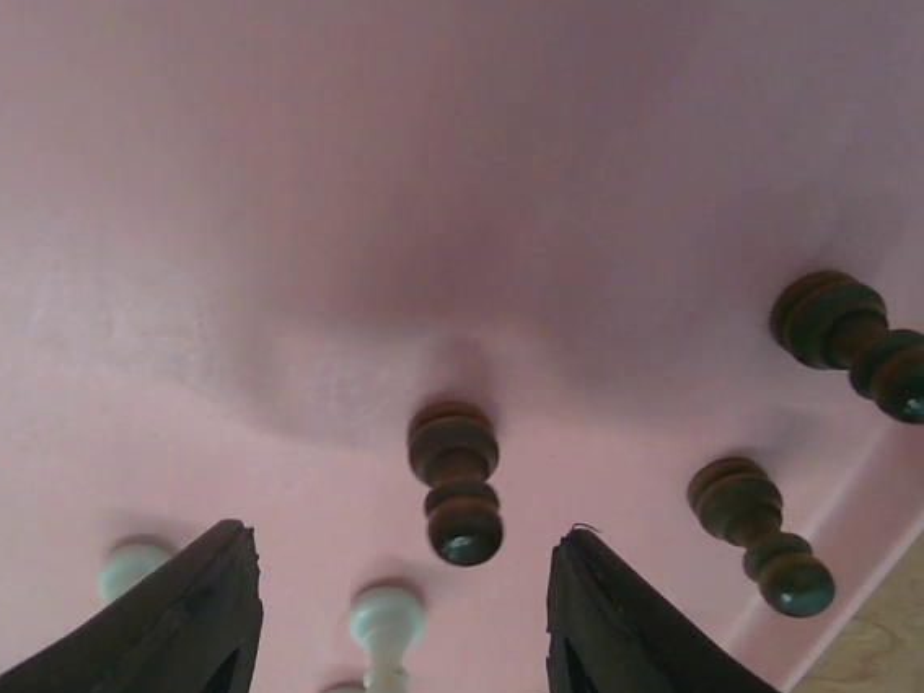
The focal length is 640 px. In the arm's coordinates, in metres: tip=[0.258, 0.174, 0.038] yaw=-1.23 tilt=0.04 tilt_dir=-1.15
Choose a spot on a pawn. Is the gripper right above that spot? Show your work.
Pawn: pixel (387, 623)
Spot straight below the gripper: (405, 464)
Offset right in the picture ≈ -0.004 m
Offset up in the picture ≈ -0.037 m
Picture right, in the arm's axes = (cos(yaw), sin(yaw)) = (cos(-1.23), sin(-1.23)) = (0.334, -0.942)
Picture up, in the arm's axes = (-sin(yaw), cos(yaw)) = (0.942, 0.334)
Move = offset right * picture right + offset up * picture up = -0.004 * (0.334, -0.942) + (-0.037) * (0.942, 0.334) = (-0.036, -0.009) m
Target = tip + move = (0.258, 0.174) + (-0.036, -0.009) = (0.222, 0.165) m
Length of the move = sqrt((-0.036)^2 + (-0.009)^2) = 0.037 m
Lined up (within 0.02 m)? 0.037 >= 0.02, so no
